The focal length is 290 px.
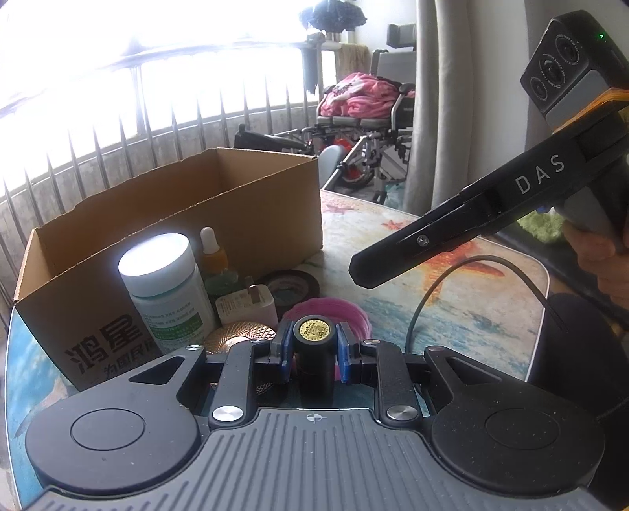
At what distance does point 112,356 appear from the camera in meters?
0.17

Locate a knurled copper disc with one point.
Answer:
(240, 334)

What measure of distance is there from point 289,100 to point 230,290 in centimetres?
171.8

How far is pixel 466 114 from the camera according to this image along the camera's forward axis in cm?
85.5

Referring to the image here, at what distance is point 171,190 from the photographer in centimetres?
36.8

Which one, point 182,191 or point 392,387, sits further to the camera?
point 182,191

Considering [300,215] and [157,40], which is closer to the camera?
[300,215]

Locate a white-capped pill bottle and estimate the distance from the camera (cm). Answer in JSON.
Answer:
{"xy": [165, 286], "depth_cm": 15.2}

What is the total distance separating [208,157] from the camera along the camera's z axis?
0.39 m

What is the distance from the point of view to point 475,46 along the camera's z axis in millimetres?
755

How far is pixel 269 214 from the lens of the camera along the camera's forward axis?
24.9 cm

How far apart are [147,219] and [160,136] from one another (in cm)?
124.5

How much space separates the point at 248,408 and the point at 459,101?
1093 millimetres

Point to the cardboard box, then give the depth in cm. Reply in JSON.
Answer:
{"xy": [177, 220], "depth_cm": 18.8}

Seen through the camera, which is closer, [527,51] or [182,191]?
[182,191]

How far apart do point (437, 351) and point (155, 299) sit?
0.15m

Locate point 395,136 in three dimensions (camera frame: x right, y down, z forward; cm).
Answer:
(31.1, -50.8, 110.4)

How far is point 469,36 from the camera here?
0.72 meters

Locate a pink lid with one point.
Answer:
(326,310)

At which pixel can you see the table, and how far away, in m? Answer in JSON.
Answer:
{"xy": [451, 298], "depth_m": 0.243}

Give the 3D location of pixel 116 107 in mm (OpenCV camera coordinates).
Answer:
(-1021, -776, 1079)

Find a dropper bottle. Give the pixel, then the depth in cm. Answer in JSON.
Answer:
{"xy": [214, 255], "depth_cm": 20.0}

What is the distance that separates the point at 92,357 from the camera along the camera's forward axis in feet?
0.51
